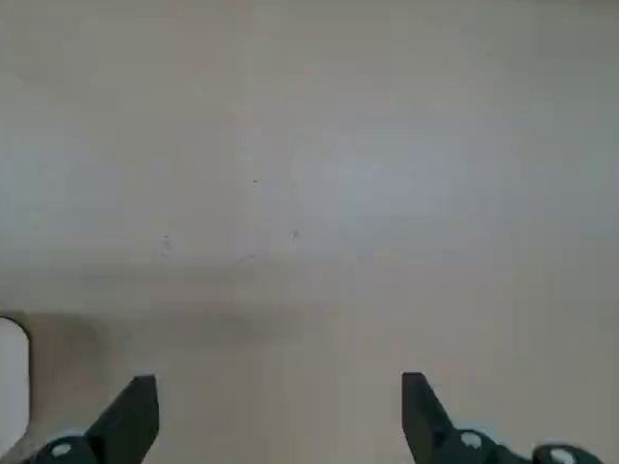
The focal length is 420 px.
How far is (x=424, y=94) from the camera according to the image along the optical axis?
1.996 feet

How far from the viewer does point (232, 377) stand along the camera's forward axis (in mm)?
620

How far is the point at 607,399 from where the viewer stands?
632 mm

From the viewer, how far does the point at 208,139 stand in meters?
0.60

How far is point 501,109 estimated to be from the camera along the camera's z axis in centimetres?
61.2

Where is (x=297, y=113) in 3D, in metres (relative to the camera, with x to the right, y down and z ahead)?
(-0.017, -0.174, 0.606)

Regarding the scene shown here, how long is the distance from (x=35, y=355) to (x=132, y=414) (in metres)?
0.62

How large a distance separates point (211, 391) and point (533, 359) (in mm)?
488

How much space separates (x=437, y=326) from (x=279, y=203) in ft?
0.98

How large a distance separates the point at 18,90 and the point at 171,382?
48.3 centimetres

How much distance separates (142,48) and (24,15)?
175 millimetres

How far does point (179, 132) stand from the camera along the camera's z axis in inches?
23.76

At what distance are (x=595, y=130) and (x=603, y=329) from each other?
0.30 m

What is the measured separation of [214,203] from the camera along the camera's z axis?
23.97 inches

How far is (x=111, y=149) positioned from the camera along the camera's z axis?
60.2 cm

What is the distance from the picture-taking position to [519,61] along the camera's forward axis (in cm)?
60.9

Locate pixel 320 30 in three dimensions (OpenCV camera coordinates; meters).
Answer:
(0.015, -0.293, 0.601)

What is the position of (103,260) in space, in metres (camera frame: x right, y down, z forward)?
(-0.305, 0.043, 0.609)
